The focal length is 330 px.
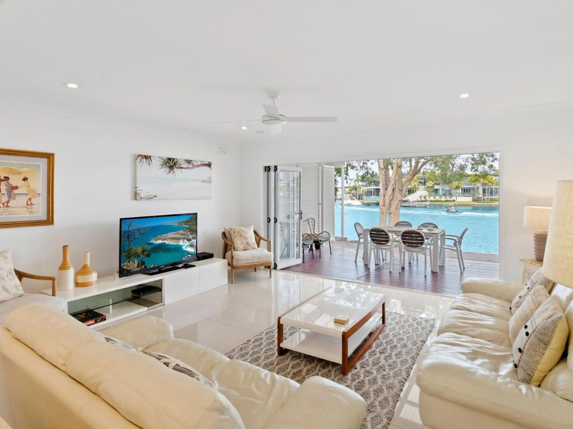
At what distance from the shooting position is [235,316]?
386cm

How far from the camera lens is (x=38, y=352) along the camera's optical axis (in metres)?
1.33

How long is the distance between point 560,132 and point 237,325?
435 cm

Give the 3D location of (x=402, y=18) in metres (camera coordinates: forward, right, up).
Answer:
(1.97, 0.70, 1.19)

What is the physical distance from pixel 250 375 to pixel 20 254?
338 centimetres

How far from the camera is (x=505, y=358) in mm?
1959

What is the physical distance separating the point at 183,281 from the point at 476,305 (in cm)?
355

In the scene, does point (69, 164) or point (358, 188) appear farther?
point (358, 188)

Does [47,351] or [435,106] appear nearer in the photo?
[47,351]

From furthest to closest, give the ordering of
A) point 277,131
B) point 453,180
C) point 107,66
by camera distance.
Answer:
point 453,180
point 277,131
point 107,66

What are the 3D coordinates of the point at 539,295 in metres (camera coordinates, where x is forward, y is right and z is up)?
(2.20, 1.73, -0.56)

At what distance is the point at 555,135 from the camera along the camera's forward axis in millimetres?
3820

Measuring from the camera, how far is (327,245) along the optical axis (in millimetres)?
9295

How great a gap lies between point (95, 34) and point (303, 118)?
75.8 inches

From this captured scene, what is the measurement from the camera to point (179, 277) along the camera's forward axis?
453 centimetres

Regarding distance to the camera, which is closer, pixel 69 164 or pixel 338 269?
pixel 69 164

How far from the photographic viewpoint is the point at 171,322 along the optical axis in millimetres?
3690

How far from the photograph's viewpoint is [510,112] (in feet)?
13.1

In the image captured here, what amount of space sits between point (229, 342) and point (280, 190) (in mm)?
3671

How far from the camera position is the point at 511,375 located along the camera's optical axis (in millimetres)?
1760

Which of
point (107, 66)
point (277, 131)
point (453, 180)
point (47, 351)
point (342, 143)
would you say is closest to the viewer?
point (47, 351)

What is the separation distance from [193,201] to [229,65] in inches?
127

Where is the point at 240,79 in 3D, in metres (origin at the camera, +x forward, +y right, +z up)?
(3.00, -0.42, 1.24)
